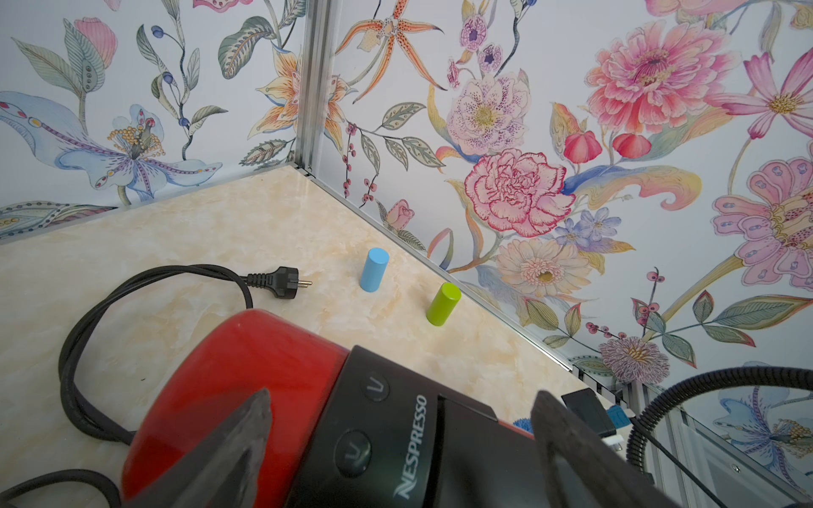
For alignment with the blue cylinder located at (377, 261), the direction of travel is left.
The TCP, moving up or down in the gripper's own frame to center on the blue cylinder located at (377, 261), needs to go 9.9 centimeters down.
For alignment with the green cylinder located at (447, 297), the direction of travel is right.
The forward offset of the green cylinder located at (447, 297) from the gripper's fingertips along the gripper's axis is 25.0 centimeters.
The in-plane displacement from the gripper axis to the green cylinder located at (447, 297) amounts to 6.0 centimeters to the right and 14.0 centimeters down.
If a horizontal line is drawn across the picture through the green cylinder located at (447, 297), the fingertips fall below it.
